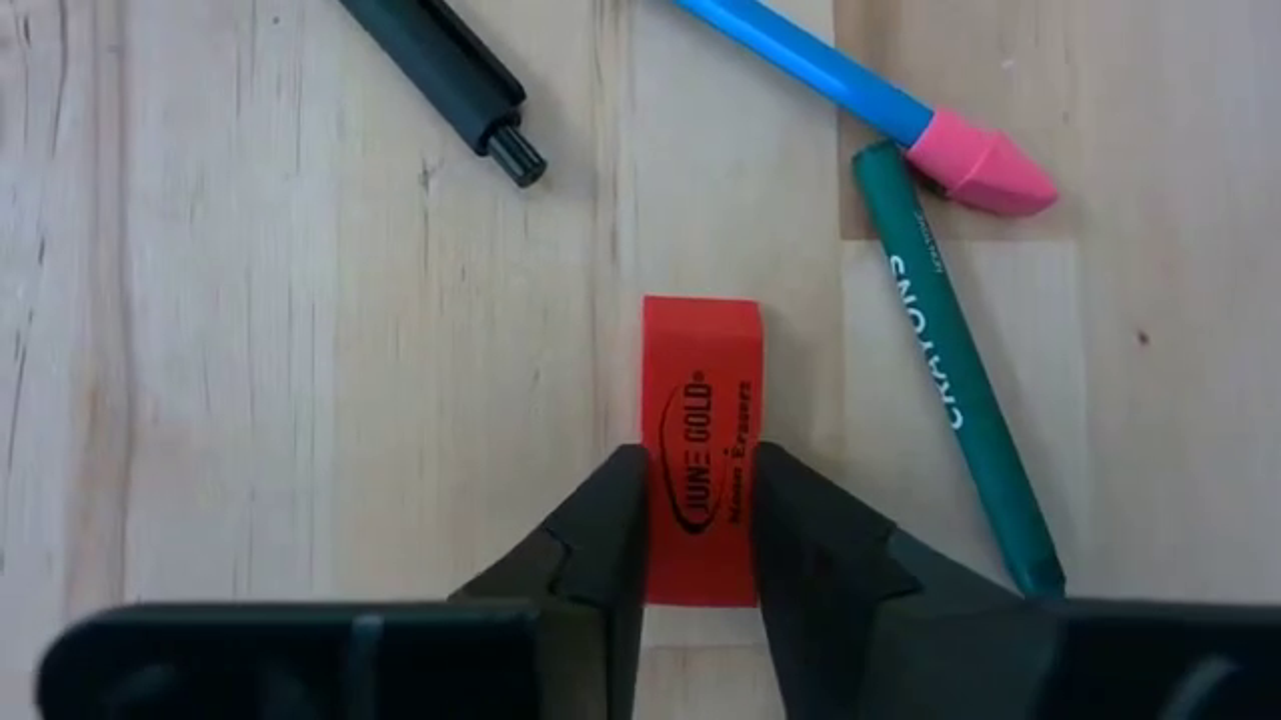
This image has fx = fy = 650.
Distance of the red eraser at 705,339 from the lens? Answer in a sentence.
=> The red eraser at 705,339 lies at roughly 9.3 cm from the camera.
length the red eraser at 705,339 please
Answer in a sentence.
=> End to end, the red eraser at 705,339 spans about 4.4 cm.
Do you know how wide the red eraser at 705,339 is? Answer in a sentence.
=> The physical width of the red eraser at 705,339 comes out to 1.5 cm.
